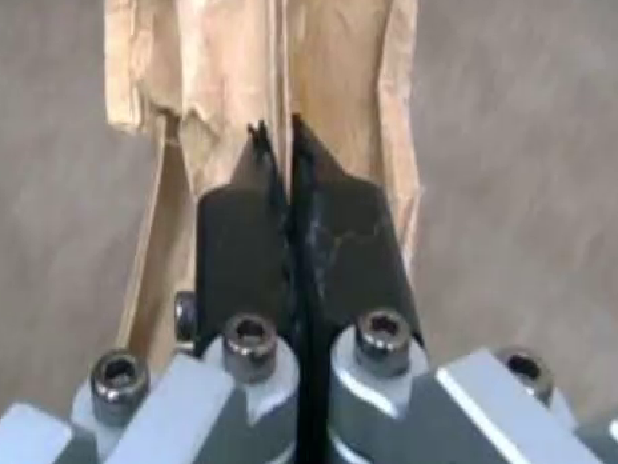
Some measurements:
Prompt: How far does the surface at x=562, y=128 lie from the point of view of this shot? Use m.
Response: 0.564m

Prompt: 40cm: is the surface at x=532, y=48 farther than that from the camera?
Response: yes

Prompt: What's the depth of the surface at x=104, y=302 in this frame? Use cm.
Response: 42.3cm

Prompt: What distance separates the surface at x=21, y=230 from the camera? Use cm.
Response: 44.1cm

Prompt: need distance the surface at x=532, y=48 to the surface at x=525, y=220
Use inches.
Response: 6.3in

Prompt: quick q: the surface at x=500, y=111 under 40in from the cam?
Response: yes

